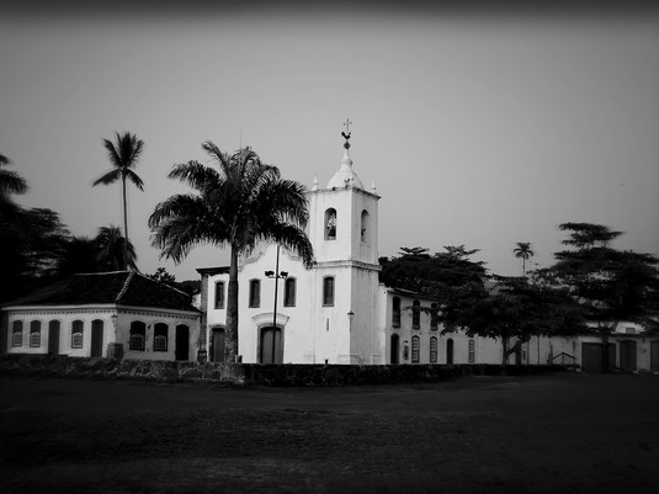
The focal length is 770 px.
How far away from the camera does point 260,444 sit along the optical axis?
11873mm

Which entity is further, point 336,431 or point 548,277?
point 548,277

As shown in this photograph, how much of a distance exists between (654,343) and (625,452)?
44.2 metres

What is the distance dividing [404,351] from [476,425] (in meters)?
25.9

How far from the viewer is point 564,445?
1249 cm

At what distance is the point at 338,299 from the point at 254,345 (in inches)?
214

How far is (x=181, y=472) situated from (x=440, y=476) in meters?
3.38

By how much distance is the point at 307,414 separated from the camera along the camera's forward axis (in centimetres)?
1489

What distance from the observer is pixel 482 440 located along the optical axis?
1258 cm

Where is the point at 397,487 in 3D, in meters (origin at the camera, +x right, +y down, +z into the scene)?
(0.84, 2.98, 9.59)

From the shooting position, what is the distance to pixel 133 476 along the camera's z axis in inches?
382

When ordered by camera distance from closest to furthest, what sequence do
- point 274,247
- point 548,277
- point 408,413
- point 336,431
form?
point 336,431 < point 408,413 < point 274,247 < point 548,277

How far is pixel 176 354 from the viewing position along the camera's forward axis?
37.6m

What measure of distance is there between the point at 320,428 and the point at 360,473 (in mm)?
3167

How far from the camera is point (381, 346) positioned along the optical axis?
3808 cm

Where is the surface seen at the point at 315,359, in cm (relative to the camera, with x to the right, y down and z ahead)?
(-66, 542, 3728)

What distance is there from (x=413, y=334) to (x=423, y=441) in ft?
93.6

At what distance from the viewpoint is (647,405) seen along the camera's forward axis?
1971 cm

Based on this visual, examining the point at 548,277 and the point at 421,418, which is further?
the point at 548,277

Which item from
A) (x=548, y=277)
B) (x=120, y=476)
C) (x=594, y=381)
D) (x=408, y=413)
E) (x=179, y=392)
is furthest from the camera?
(x=548, y=277)

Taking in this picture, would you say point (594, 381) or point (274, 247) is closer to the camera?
point (594, 381)

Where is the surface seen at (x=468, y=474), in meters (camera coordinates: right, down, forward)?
(1.84, 3.02, 10.24)

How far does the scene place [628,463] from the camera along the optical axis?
11.3 m
